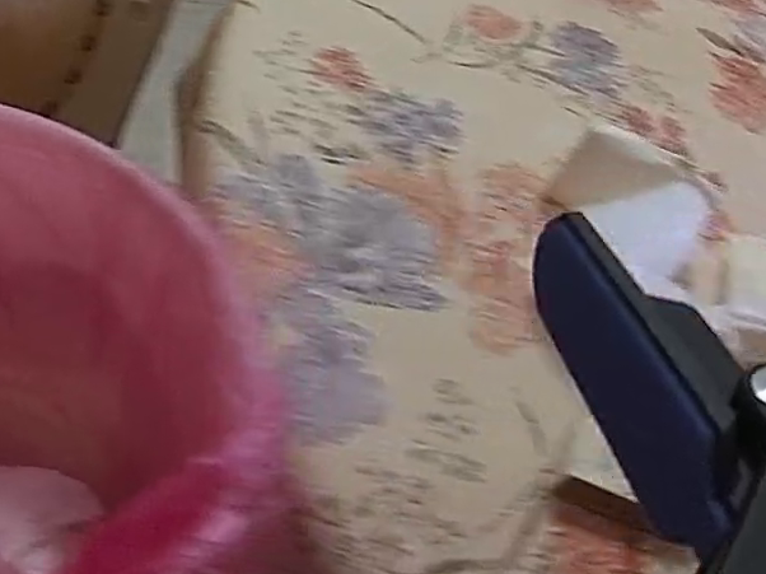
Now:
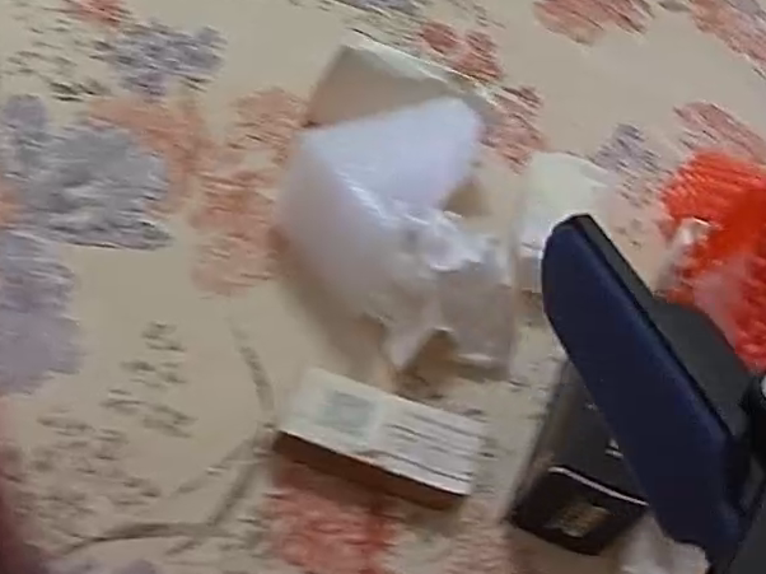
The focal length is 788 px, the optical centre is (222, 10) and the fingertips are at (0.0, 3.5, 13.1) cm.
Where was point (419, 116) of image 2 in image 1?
[662, 199]
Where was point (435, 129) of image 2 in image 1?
[676, 212]
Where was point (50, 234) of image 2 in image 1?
[340, 293]
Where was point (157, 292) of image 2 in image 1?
[441, 350]
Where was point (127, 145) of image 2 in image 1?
[395, 210]
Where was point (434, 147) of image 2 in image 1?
[676, 228]
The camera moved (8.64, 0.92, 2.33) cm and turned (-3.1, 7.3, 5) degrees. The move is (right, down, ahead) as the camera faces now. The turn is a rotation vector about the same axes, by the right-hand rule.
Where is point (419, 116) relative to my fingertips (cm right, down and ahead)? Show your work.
Same point in image 1: (662, 199)
Lens distortion: too large to triangulate
Estimated depth ≈ 32.2 cm
Right of the camera ≈ 8.3 cm
Down from the camera ≈ 4.5 cm
From the fingertips = (right, down, depth) - fingertips = (8.3, 4.5, 32.2) - (0.0, 3.5, 13.1) = (8.3, 1.0, 19.1) cm
Between the fingers? no
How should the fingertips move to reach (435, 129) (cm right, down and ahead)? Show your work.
Same point in image 1: (676, 212)
Lens distortion: too large to triangulate
Estimated depth ≈ 31.9 cm
Right of the camera ≈ 9.0 cm
Down from the camera ≈ 5.0 cm
From the fingertips = (right, down, depth) - fingertips = (9.0, 5.0, 31.9) - (0.0, 3.5, 13.1) = (9.0, 1.5, 18.8) cm
Between the fingers? no
